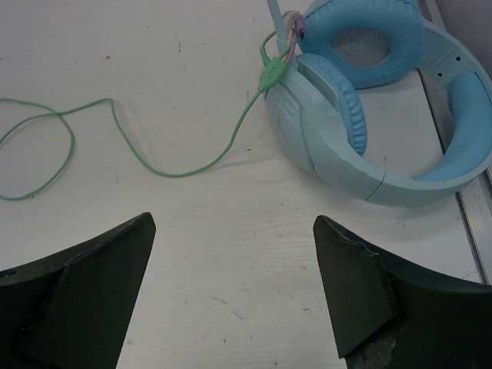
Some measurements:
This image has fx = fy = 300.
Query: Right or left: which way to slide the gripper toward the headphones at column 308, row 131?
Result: right
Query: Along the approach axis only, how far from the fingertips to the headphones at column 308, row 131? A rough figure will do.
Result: around 11 cm
